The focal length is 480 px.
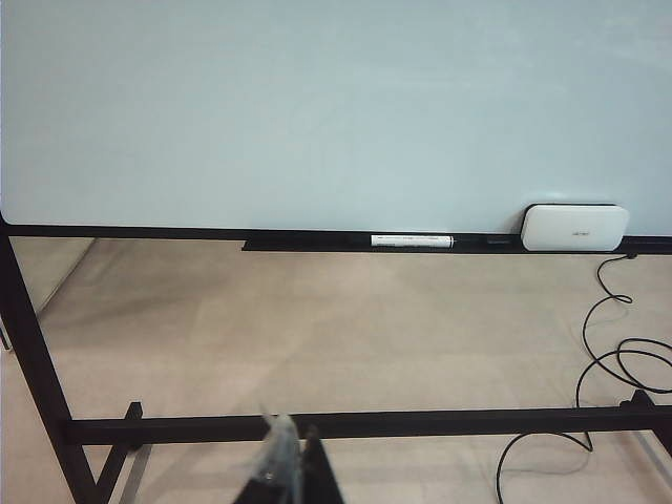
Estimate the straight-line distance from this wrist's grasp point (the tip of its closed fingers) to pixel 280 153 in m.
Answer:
0.503

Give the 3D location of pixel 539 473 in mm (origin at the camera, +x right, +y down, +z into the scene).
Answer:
(446, 506, 1101)

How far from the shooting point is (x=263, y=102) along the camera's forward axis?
53.7 centimetres

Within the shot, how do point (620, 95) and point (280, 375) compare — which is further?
point (280, 375)

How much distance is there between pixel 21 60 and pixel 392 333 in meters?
1.218

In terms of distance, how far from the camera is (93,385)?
129.5 centimetres

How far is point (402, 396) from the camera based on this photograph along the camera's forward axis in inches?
50.92

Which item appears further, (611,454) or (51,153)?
(611,454)

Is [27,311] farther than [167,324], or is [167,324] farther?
[167,324]

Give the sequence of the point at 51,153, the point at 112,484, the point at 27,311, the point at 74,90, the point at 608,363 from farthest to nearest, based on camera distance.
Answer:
the point at 608,363, the point at 112,484, the point at 27,311, the point at 51,153, the point at 74,90

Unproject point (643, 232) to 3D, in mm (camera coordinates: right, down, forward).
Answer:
(402, -28, 646)

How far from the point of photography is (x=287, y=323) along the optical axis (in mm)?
1546

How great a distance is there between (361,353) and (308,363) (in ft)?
0.545

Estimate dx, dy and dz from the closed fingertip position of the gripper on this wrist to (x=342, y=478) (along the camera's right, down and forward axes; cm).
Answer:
(0.4, 47.0, 98.4)

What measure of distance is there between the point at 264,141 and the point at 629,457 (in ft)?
3.772

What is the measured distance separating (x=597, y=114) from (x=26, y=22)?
2.070 ft

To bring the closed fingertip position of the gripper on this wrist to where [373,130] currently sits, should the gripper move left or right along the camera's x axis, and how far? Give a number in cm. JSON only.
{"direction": "right", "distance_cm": 4.2}

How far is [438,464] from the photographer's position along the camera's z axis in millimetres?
1115

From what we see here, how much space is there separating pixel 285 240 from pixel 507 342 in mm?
1095

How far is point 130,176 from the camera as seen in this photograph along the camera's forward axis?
1.884ft

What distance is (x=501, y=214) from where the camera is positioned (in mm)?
622

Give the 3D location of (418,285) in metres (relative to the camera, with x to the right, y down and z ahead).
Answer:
(0.270, 0.118, 1.756)

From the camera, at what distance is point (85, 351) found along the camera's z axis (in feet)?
4.625

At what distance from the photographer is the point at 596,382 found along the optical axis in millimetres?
1353

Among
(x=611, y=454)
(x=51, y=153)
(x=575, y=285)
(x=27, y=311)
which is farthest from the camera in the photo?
(x=575, y=285)

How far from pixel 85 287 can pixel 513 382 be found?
1.454 m

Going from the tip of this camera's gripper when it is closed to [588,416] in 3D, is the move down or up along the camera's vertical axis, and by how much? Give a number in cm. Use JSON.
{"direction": "down", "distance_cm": 24.0}
